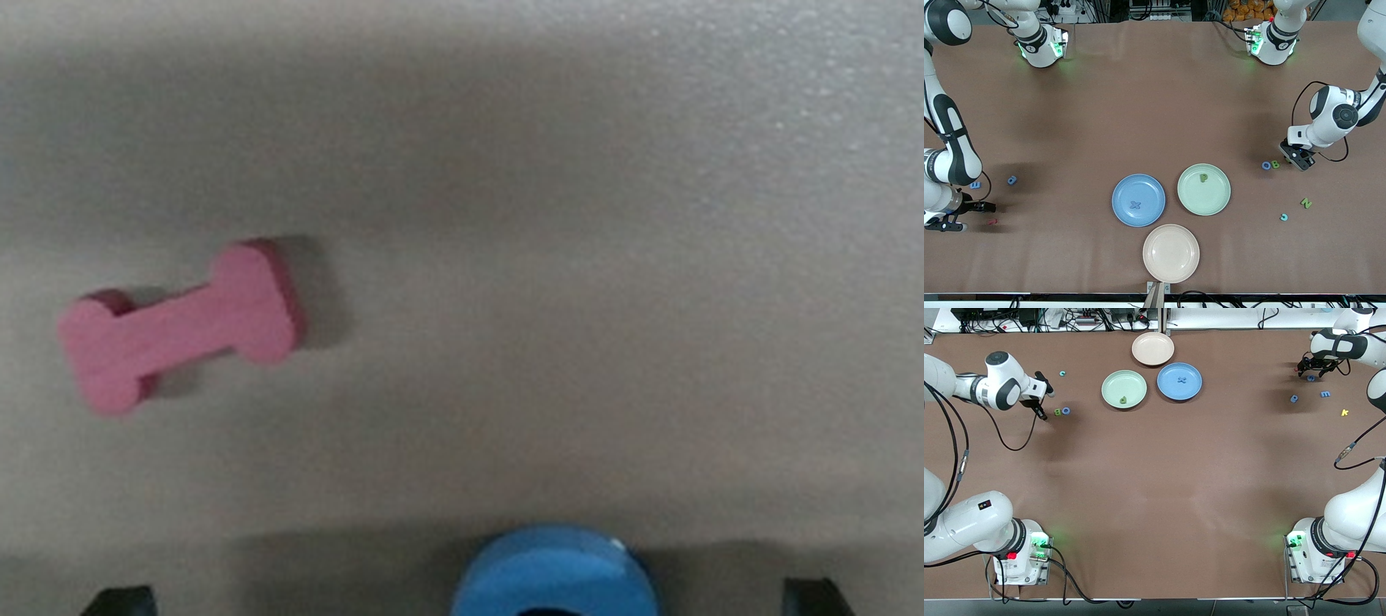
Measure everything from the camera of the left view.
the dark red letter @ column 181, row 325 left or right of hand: Left.
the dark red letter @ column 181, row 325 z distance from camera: 0.146 meters.
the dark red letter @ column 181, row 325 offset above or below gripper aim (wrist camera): 0.046 meters up.
